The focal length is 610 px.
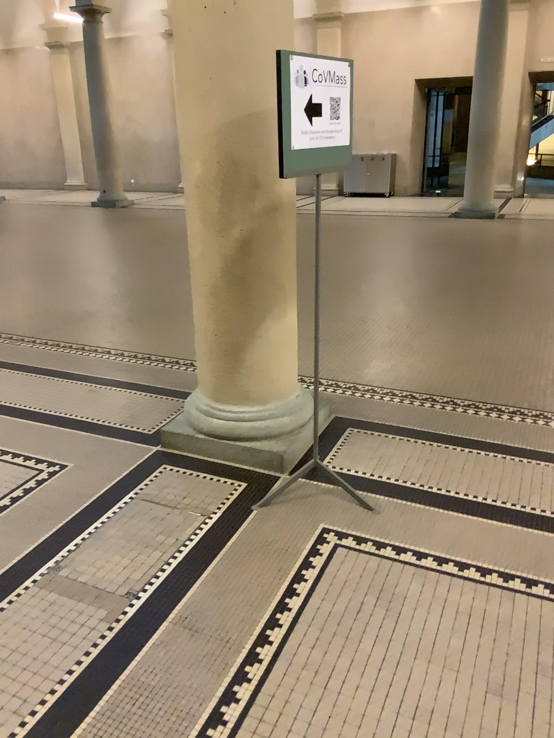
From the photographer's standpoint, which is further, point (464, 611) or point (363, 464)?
point (363, 464)

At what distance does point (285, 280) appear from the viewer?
298cm

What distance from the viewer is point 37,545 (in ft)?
8.20

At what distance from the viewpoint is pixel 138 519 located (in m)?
2.66

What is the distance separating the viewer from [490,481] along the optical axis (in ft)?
9.43

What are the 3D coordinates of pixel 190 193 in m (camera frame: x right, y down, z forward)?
(-0.39, -0.77, 2.79)

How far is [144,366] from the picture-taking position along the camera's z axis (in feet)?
14.3

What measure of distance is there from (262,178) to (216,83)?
1.42 feet

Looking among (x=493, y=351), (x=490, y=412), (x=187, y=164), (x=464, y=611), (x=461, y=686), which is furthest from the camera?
(x=493, y=351)

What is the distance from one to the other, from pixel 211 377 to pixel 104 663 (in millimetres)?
1502

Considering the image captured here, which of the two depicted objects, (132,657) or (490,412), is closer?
(132,657)

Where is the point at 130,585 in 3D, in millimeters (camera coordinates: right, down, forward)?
(-540, 831, 2266)

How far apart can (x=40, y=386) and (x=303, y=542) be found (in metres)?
2.38

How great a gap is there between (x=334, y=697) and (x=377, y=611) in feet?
1.26

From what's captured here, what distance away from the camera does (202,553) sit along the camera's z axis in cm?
243

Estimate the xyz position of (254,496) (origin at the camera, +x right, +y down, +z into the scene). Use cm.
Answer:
(-10, 62, 280)

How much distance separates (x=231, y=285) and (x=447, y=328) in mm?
2640

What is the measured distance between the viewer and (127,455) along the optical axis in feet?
10.5

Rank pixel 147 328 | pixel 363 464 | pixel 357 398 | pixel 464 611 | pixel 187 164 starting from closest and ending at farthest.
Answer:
1. pixel 464 611
2. pixel 187 164
3. pixel 363 464
4. pixel 357 398
5. pixel 147 328

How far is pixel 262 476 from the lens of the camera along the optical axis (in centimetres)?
297

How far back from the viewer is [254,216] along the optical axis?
2.79 m

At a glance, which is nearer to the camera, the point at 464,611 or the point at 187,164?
the point at 464,611

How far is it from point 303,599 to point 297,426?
112cm
